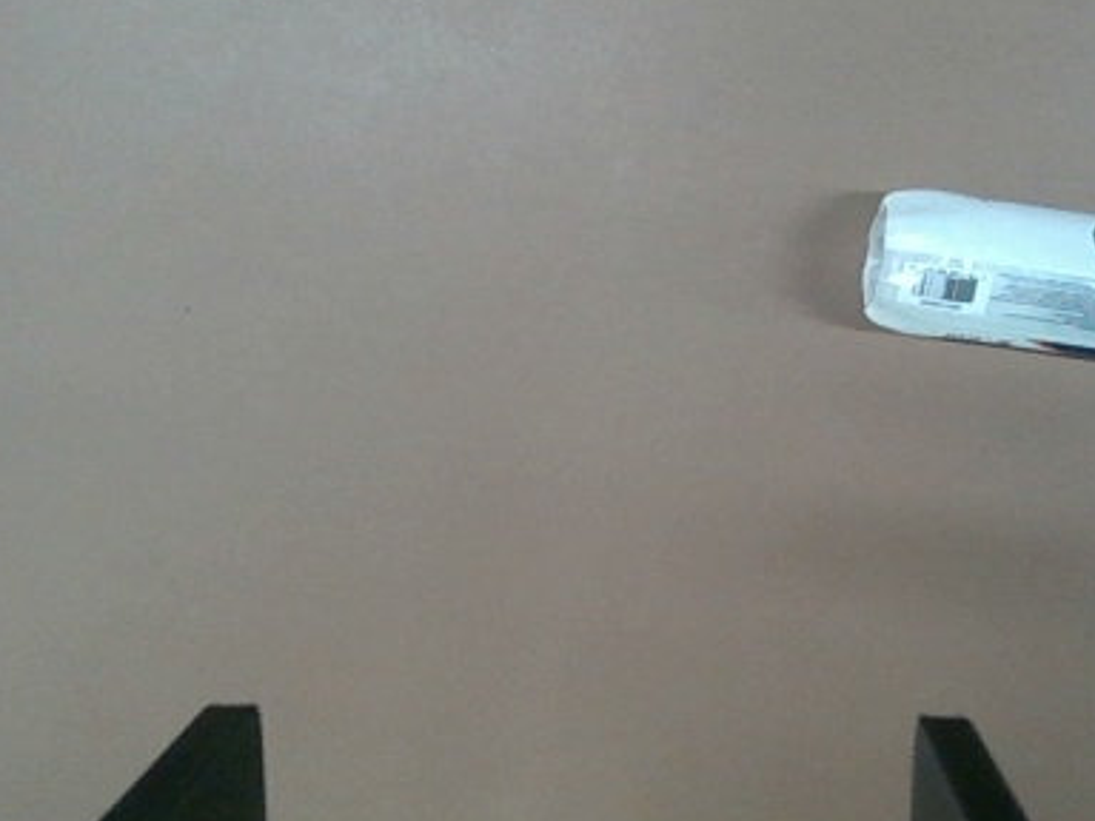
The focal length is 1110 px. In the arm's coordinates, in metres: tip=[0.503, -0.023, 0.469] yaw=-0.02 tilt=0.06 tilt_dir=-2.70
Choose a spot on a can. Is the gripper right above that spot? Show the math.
Can: pixel (970, 269)
Where the gripper would land: (686, 373)
Gap right in the image ~ 0.144 m
Gap up in the image ~ 0.060 m
Image right, in the arm's axes = (cos(yaw), sin(yaw)) = (cos(-0.02), sin(-0.02)) = (1.000, -0.020)
Image up, in the arm's axes = (-sin(yaw), cos(yaw)) = (0.020, 1.000)
Move = gap right * image right + gap up * image up = 0.144 * (1.000, -0.020) + 0.060 * (0.020, 1.000) = (0.145, 0.057) m
Goal = tip + move = (0.503, -0.023) + (0.145, 0.057) = (0.648, 0.034) m
Length of the move = sqrt(0.145**2 + 0.057**2) = 0.156 m
Lined up (within 0.02 m)? 0.156 >= 0.02, so no
